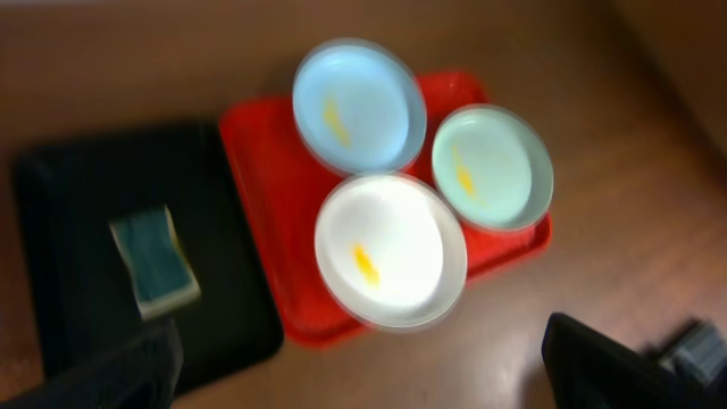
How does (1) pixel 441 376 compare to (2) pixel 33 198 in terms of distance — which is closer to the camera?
(2) pixel 33 198

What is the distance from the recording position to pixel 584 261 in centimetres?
55.2

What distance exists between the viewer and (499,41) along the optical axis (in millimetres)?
679

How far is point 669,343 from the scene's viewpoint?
0.547 metres

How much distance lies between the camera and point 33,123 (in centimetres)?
39.2

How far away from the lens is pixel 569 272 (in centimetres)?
53.8

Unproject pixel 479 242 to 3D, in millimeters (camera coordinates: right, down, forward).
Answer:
(158, 51, 503)

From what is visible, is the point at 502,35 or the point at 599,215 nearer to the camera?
the point at 599,215

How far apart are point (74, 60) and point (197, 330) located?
349 mm

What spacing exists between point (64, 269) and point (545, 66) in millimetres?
790

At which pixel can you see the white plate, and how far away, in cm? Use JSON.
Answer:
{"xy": [390, 250], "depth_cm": 45.1}

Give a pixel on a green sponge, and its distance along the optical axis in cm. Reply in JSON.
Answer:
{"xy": [153, 261], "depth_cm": 35.3}

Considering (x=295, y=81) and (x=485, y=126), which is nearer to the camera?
(x=295, y=81)

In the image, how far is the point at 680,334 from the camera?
0.560 metres

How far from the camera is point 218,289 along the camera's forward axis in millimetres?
383

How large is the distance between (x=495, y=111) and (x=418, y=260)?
0.267m

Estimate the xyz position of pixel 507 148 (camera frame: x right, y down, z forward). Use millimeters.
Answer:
(220, -88, 566)

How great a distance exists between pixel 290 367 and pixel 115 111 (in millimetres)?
350

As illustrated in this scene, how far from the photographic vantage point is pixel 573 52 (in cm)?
73.8
